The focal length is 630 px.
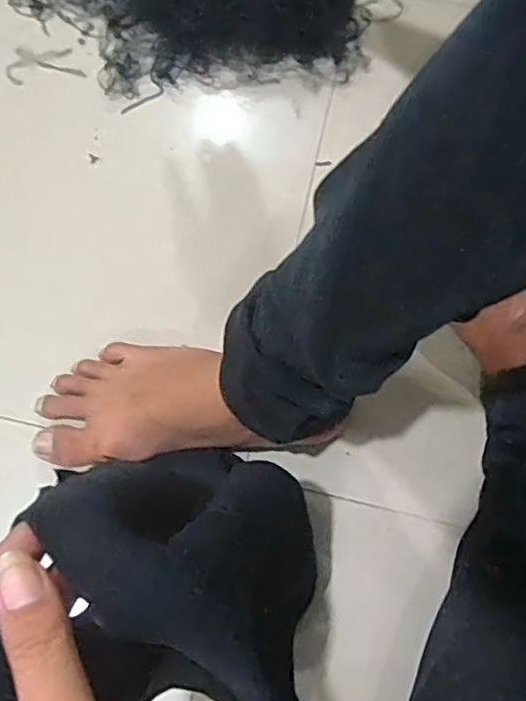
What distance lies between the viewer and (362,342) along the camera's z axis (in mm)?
366

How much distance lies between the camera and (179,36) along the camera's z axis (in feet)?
2.227

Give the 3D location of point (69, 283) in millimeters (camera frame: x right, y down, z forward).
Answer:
(-190, -69, 613)

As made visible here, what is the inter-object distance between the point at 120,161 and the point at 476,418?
0.432 m

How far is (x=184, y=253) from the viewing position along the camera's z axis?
0.608m

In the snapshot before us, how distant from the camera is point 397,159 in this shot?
10.82 inches

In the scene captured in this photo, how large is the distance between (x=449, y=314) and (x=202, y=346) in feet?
0.922

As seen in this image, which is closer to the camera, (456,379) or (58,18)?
(456,379)

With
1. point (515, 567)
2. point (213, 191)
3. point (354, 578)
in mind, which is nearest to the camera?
point (515, 567)

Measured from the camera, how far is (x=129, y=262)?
2.010ft

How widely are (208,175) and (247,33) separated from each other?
17.8cm

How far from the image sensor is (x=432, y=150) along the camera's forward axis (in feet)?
0.874

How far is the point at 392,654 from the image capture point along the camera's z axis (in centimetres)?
48.0

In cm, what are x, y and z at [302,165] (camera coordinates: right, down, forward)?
(4.2, -19.8, 64.9)

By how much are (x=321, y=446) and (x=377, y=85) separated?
16.16 inches

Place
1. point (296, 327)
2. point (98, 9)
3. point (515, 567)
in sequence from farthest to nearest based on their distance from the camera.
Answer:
1. point (98, 9)
2. point (515, 567)
3. point (296, 327)

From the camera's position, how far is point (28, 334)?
1.945ft

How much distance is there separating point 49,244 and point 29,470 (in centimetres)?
22.9

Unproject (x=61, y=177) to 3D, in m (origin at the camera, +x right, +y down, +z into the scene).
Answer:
(-0.213, -0.185, 0.647)

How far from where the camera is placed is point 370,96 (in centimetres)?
67.7

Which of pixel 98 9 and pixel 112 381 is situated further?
pixel 98 9

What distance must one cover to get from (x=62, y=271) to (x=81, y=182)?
0.101 m

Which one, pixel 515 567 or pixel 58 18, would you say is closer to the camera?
pixel 515 567
